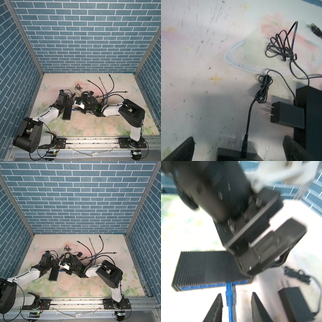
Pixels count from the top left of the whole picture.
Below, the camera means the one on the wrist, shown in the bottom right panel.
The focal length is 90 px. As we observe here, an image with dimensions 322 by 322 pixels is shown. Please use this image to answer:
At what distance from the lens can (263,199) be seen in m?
0.08

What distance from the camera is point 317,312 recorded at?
0.18m

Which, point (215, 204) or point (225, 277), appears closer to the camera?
point (215, 204)

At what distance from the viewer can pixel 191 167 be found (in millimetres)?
62

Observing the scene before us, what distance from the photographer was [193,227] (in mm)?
263

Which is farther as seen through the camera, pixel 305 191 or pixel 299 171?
pixel 305 191

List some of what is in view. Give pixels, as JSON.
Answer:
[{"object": "blue moulded cable plug", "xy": [229, 291]}]

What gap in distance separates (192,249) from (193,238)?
0.04 meters

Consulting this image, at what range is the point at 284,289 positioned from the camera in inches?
6.62

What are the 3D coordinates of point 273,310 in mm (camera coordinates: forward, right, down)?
(165, 57, 119)

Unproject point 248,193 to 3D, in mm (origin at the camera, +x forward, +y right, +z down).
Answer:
(89, 6, -43)

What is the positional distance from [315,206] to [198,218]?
605 millimetres

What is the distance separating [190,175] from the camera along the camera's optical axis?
0.212 feet

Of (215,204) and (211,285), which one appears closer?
(215,204)

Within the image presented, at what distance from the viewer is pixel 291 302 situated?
15.6 centimetres

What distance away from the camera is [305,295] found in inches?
7.73

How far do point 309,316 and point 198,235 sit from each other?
0.28 metres
